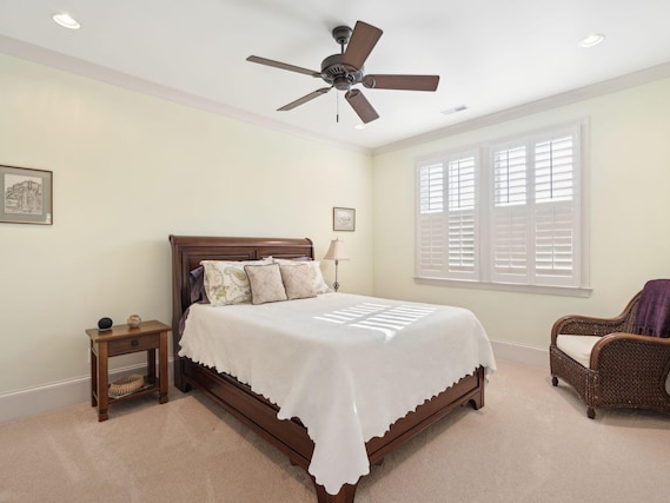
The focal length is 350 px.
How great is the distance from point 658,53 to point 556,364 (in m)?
2.74

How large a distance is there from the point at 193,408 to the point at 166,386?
314mm

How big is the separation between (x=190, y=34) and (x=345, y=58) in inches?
50.9

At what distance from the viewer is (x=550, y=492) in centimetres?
182

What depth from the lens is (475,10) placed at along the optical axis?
7.48 feet

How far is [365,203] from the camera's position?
5466 millimetres

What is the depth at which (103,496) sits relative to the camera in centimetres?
190

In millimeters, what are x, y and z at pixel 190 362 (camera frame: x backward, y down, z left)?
(-3227, 1013, 1320)

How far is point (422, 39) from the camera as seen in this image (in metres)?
2.62

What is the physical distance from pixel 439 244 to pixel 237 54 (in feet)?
10.5

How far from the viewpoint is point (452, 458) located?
2150 millimetres

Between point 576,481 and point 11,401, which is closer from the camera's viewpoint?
point 576,481

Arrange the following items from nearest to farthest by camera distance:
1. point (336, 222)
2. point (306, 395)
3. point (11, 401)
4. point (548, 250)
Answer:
1. point (306, 395)
2. point (11, 401)
3. point (548, 250)
4. point (336, 222)

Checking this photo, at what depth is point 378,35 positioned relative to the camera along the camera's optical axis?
74.9 inches

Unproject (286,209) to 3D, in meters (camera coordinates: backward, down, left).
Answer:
(-4.48, -0.54, 0.61)

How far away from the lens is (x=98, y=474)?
82.3 inches

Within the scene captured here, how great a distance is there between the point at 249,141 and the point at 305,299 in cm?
201

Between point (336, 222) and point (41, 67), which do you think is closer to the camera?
point (41, 67)

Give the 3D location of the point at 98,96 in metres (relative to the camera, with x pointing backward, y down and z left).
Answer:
(-3.14, -1.37, 2.08)

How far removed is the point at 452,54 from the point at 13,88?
11.4ft

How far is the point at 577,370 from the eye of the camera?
8.99 feet

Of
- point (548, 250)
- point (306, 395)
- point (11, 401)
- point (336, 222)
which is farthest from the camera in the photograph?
point (336, 222)

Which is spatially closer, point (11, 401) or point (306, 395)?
point (306, 395)
